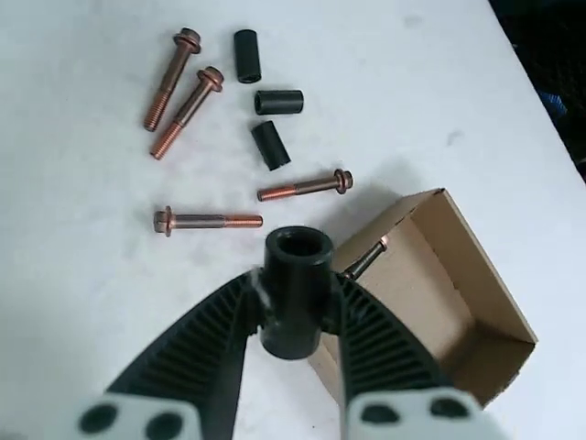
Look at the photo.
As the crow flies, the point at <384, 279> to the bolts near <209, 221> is 15.3 centimetres.
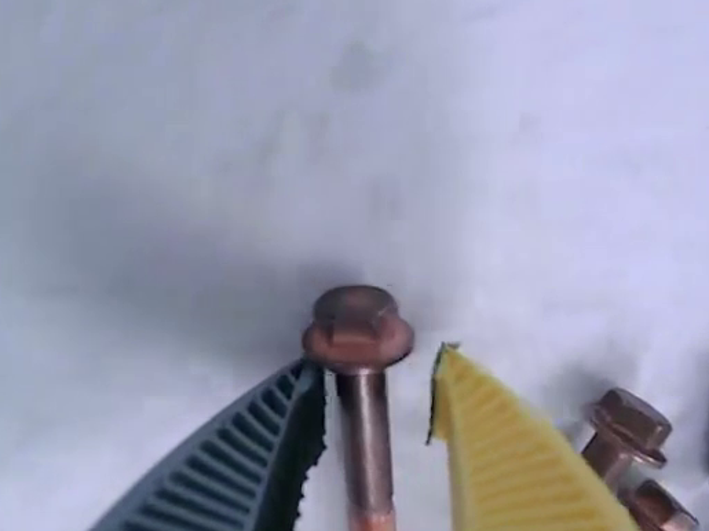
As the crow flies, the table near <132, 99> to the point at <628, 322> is 12.1 centimetres.
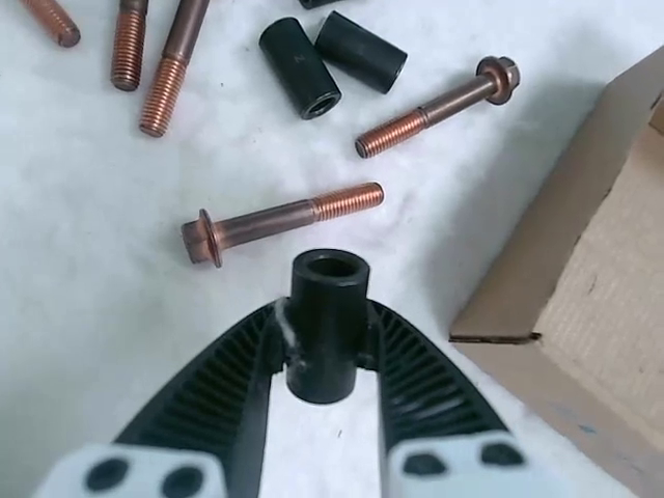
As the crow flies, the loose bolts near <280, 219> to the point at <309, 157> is 3.2 centimetres.
